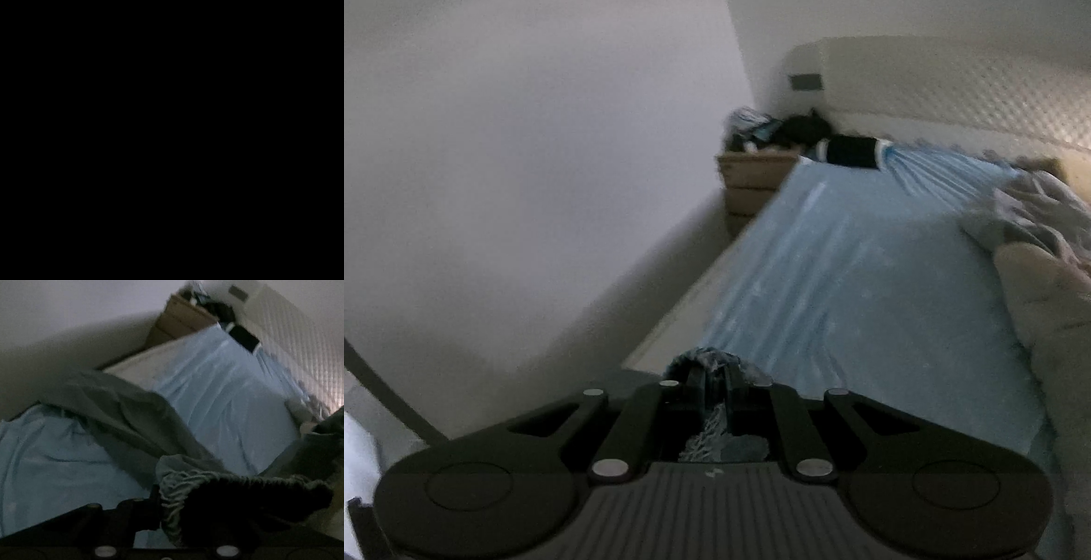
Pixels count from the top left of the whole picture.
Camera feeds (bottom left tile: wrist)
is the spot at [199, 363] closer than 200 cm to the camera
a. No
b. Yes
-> b
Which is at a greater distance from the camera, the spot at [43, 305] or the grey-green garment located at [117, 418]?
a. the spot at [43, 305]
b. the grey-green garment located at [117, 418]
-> a
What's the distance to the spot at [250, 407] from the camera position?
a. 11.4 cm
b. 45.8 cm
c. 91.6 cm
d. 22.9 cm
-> c
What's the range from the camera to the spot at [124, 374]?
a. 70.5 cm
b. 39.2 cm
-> a
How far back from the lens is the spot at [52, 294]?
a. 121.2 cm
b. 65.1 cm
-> b
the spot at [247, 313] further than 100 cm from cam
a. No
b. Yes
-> b
